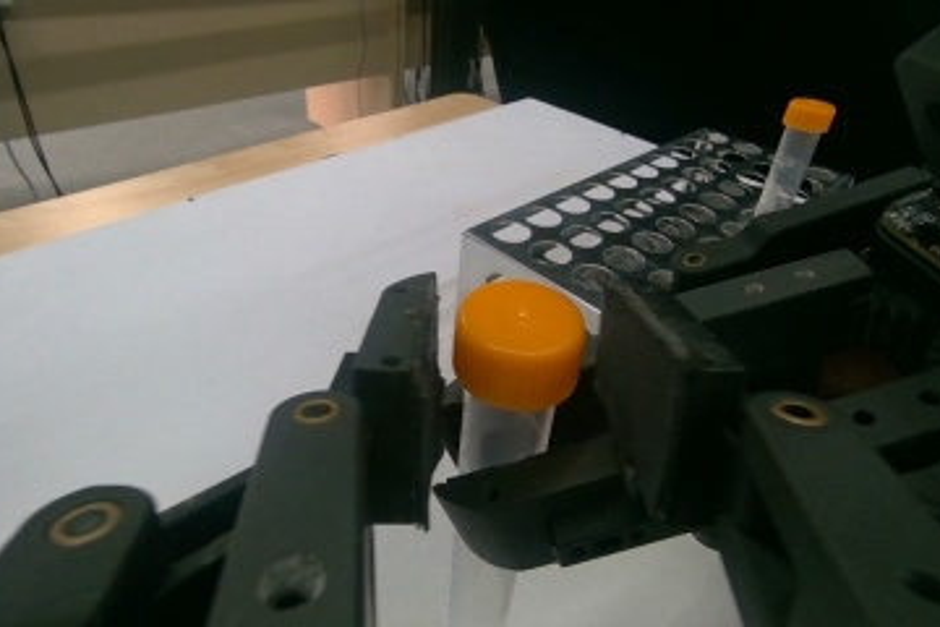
Let's figure out how wide the orange cap seen at 520,322 is. Use cm.
2.1 centimeters.
I'd like the distance from the camera to the orange cap seen at 520,322. Use cm.
9.5 centimeters.
